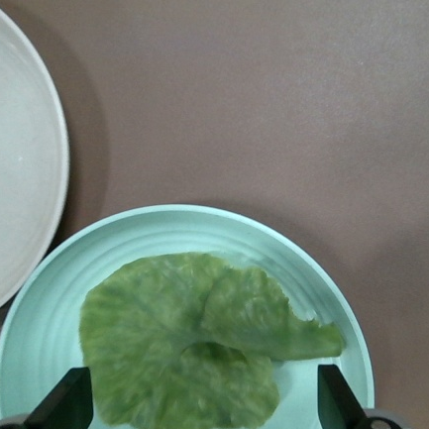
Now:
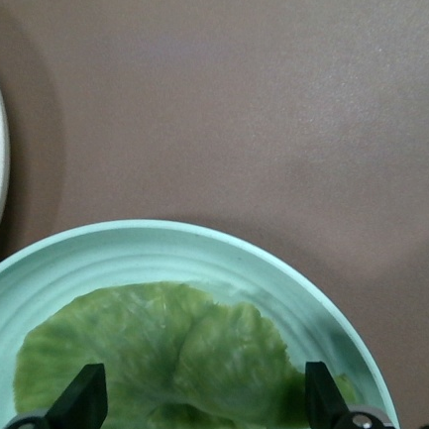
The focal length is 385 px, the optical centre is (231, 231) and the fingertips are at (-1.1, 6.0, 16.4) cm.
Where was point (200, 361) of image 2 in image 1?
[220, 310]
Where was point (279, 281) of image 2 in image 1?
[280, 251]
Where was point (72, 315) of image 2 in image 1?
[121, 278]
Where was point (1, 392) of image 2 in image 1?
[67, 337]
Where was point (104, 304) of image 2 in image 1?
[145, 270]
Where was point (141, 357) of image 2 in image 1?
[174, 309]
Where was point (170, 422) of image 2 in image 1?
[198, 358]
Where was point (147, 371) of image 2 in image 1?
[179, 319]
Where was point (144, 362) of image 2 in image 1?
[177, 313]
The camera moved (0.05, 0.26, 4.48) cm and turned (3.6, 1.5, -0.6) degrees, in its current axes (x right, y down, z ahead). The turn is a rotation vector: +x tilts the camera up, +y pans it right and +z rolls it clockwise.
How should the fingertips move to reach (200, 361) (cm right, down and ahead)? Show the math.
Same point in image 1: (220, 310)
Lens distortion: small, but there's too little parallax to triangulate reliably
Estimated depth ≈ 14.3 cm
Right of the camera = (x - centre x) · depth / focal length = (200 - 231) · 14.3 / 385 = -1.2 cm
Down from the camera = (y - centre y) · depth / focal length = (361 - 231) · 14.3 / 385 = 4.8 cm
From the fingertips = (right, down, depth) - fingertips = (-1.2, 4.8, 14.3) - (-1.1, 6.0, 16.4) = (-0.1, -1.2, -2.1) cm
Would the fingertips close on that exact spot? maybe
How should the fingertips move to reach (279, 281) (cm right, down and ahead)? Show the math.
Same point in image 1: (280, 251)
Lens distortion: small
With the camera's turn undone = (280, 251) rotated by (-3.6, -1.5, 0.6) degrees = (270, 276)
Disparity in x = 270 - 279 = -9 px, too small to triangulate
Estimated depth ≈ 14.5 cm
Right of the camera = (x - centre x) · depth / focal length = (279 - 231) · 14.5 / 385 = 1.8 cm
Down from the camera = (y - centre y) · depth / focal length = (281 - 231) · 14.5 / 385 = 1.9 cm
From the fingertips = (right, down, depth) - fingertips = (1.8, 1.9, 14.5) - (-1.1, 6.0, 16.4) = (2.9, -4.1, -1.9) cm
Would the fingertips close on that exact spot? no
